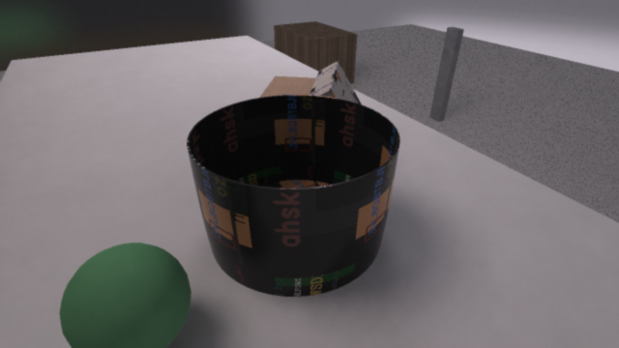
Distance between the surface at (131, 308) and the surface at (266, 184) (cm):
20 cm
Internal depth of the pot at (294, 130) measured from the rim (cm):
9 cm
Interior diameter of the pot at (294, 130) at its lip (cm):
15 cm
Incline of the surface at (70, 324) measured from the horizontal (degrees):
64°
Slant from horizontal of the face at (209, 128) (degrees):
90°
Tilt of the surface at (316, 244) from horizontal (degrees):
89°
